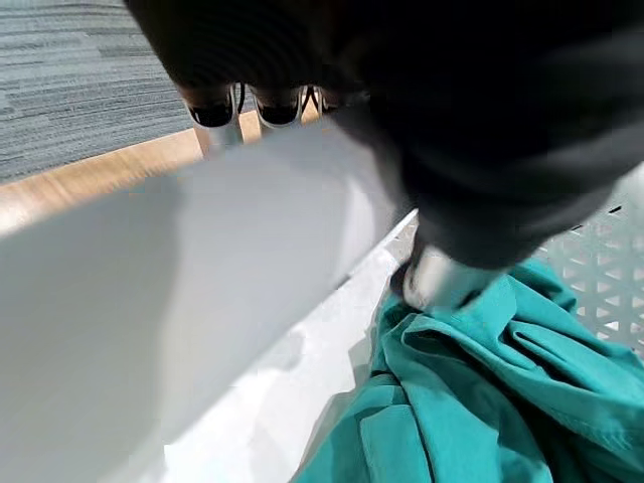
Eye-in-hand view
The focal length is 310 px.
Question: What depth does the camera see the spot at pixel (43, 121) at? A rough figure will do.
Answer: 608 millimetres

Question: How much extra depth does the spot at pixel (567, 345) have over the spot at pixel (417, 467)? A rough figure will do.
Answer: 40 millimetres

Question: What's the depth of the spot at pixel (513, 380) in this frame? A rough figure will do.
Answer: 127 millimetres

Question: Depth of the spot at pixel (379, 434) from the viewer? A rough figure will do.
Answer: 123 millimetres

Question: how far away is the spot at pixel (206, 383) from the camera in this shot
A rough figure will do.
Answer: 62 millimetres

Question: Camera-to-spot at pixel (214, 397) range? A rough figure will do.
Answer: 63 millimetres

